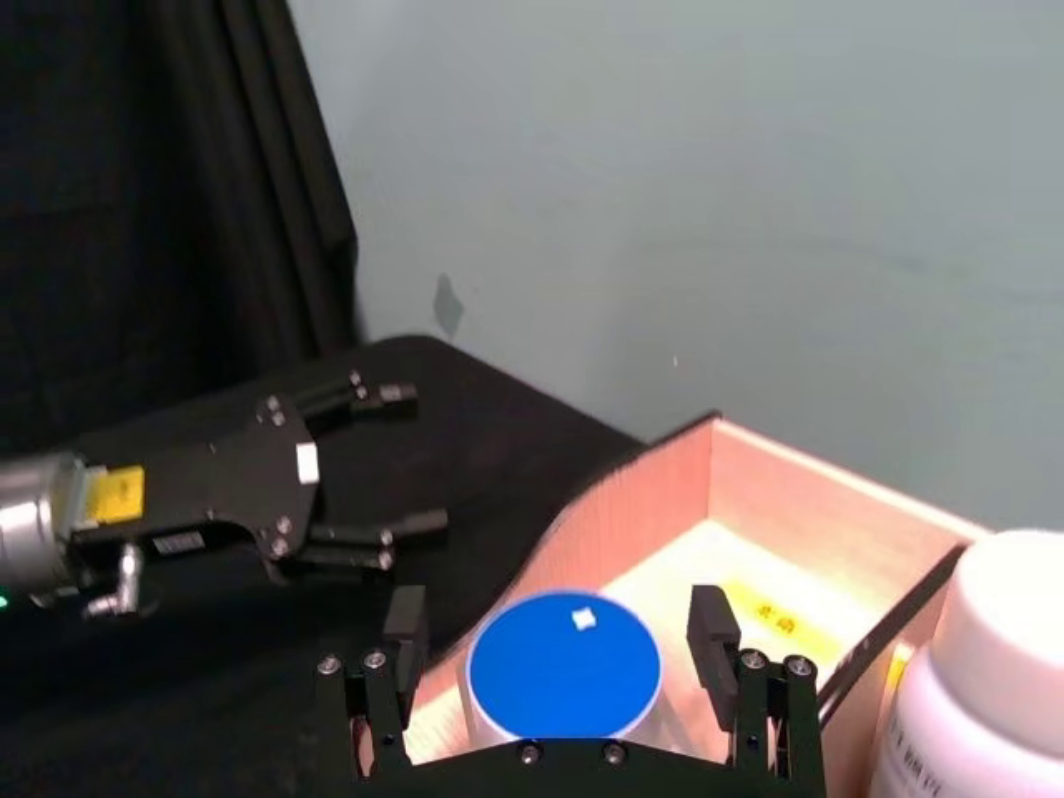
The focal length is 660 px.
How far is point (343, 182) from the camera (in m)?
0.854
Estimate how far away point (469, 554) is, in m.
0.431
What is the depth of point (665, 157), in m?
0.424
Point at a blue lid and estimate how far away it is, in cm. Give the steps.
Position in the image: (564, 667)
Edges: (469, 665), (660, 665)
Apparent size = 660 - 469 = 191 px
True size: about 5.2 cm
Depth = focal length * true size / apparent size = 660 * 5.2 / 191 = 18.0 cm
